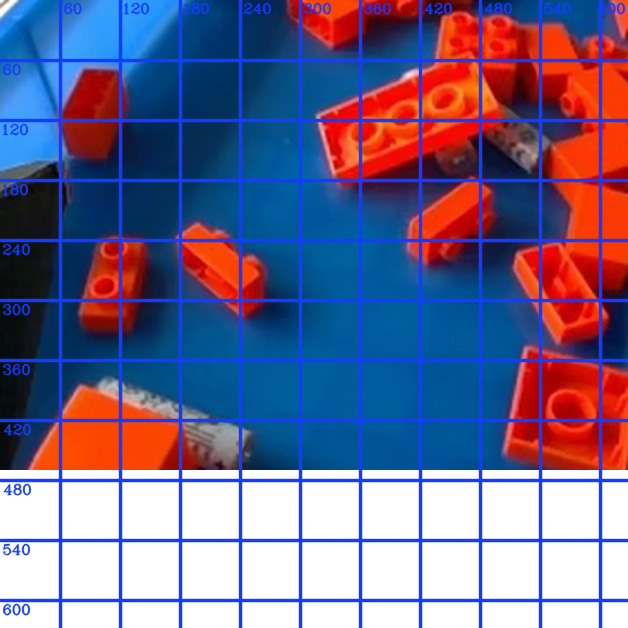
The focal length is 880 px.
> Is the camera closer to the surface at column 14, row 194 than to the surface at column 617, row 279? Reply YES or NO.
YES
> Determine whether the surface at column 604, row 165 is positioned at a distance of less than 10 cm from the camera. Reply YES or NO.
NO
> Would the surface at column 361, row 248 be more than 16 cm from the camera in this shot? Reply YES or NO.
YES
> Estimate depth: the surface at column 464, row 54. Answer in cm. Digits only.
31
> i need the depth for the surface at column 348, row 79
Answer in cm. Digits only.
34
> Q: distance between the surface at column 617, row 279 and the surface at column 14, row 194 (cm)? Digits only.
21
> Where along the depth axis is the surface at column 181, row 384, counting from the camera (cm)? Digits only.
26
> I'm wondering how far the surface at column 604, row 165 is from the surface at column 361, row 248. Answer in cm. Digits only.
8
